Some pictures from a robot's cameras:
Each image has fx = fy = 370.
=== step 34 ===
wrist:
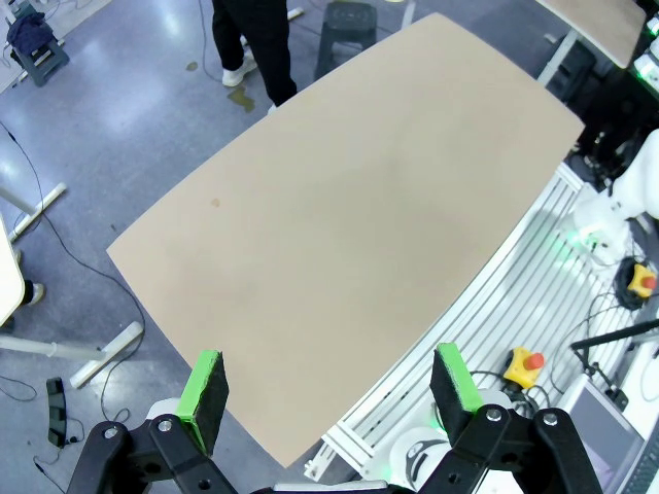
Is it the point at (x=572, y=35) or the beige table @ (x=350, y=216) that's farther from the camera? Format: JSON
{"estimate": "point at (x=572, y=35)"}
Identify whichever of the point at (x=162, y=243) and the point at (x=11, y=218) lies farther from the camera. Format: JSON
{"estimate": "point at (x=11, y=218)"}
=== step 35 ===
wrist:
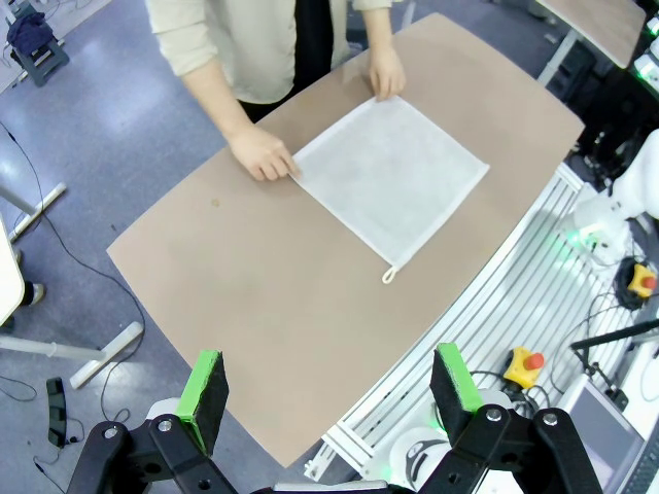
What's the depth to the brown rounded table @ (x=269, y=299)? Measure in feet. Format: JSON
{"estimate_ft": 2.4}
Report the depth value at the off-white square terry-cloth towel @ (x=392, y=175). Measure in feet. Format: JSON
{"estimate_ft": 2.7}
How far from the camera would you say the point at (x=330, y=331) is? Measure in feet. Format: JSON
{"estimate_ft": 2.3}
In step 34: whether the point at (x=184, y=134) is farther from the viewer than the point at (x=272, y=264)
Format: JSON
{"estimate": true}
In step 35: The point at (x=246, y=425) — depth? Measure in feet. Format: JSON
{"estimate_ft": 2.1}
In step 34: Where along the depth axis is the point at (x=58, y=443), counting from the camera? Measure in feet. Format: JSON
{"estimate_ft": 4.4}
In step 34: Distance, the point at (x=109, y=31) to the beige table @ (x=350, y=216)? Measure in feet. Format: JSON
{"estimate_ft": 9.3}
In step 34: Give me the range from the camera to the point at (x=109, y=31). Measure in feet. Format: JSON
{"estimate_ft": 7.3}
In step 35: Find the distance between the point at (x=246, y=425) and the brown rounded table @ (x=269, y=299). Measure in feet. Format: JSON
{"estimate_ft": 0.8}
